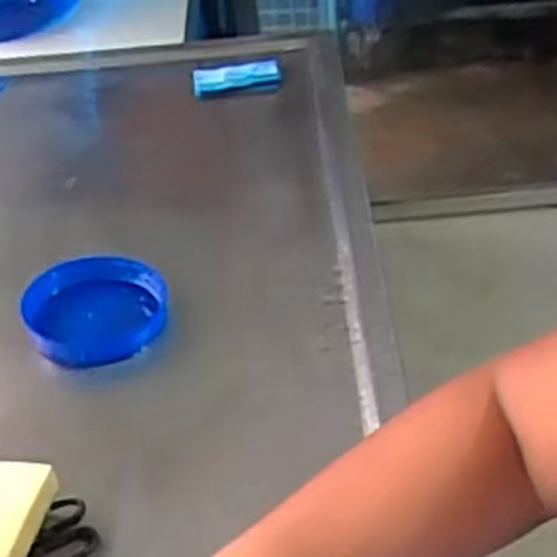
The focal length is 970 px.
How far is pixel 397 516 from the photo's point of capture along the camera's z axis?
17.27 inches

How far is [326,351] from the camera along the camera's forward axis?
80.8cm

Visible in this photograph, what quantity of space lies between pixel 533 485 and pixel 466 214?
209.7cm

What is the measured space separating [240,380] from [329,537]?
36.0 centimetres

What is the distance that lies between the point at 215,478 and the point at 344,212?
335mm

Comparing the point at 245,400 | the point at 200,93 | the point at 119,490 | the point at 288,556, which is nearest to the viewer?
the point at 288,556

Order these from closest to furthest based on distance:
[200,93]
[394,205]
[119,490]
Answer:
[119,490]
[200,93]
[394,205]

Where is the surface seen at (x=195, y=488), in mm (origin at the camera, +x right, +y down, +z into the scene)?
(-60, 153, 703)

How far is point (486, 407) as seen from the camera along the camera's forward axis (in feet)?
1.498

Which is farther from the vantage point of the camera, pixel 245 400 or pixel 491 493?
pixel 245 400

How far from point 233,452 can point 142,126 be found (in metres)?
0.551

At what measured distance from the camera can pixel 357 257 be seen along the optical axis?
0.892 m

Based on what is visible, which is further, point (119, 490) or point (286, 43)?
point (286, 43)

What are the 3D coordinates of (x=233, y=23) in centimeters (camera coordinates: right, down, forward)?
(-11.9, -67.6, 261.2)

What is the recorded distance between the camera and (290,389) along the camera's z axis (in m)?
0.779

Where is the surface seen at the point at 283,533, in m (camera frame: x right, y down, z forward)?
(0.002, 0.113, 0.429)

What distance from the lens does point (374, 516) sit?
1.431 ft

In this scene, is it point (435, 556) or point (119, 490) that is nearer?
point (435, 556)

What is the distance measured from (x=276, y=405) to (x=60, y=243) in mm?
485

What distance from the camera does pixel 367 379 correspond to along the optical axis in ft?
2.546

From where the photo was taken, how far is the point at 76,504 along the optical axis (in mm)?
672

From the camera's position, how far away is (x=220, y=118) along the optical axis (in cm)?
116.3
